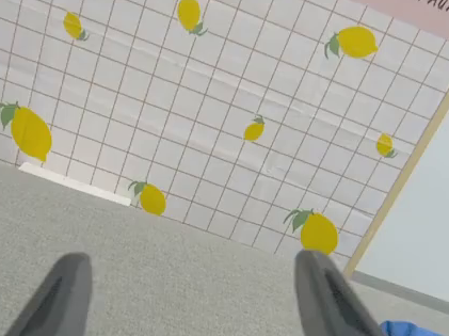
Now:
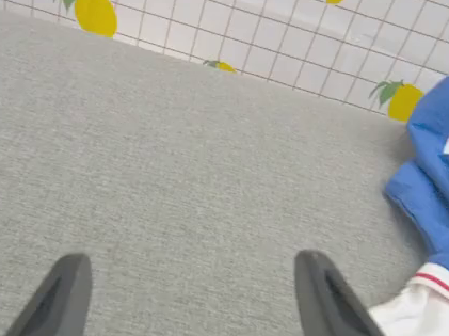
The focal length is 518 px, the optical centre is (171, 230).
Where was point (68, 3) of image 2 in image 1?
[5, 122]
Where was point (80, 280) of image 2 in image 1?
on the gripper
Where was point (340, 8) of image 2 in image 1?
[257, 144]
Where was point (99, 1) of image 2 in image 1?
[36, 122]
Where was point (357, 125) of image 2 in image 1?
[256, 272]
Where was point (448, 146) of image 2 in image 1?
hidden
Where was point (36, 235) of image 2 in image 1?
out of view
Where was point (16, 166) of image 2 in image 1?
out of view
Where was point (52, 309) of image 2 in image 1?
on the gripper
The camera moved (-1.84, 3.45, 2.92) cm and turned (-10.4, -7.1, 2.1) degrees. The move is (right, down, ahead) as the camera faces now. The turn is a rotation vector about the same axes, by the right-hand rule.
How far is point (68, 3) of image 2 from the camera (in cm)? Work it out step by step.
Same point in image 1: (5, 122)
Lens distortion: small
Corrected for the turn = (5, 122) rotated by (10.4, 7.1, -2.1) degrees = (61, 29)
Shift in y = 29 − 3 = 26 px
Pixels from centre = 29 − 230 = -201 px
Depth = (focal length × move down − pixels from centre × move ahead) / shift = (518 × 3.45 − (-201) × 2.92) / 26 = (1787.1 − (-586.92)) / 26 = 2374.02 / 26 = 91.3 cm
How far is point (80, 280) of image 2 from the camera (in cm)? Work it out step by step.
Same point in image 1: it moves with the camera, so can't triangulate
Depth by eye ≈ 9.7 cm
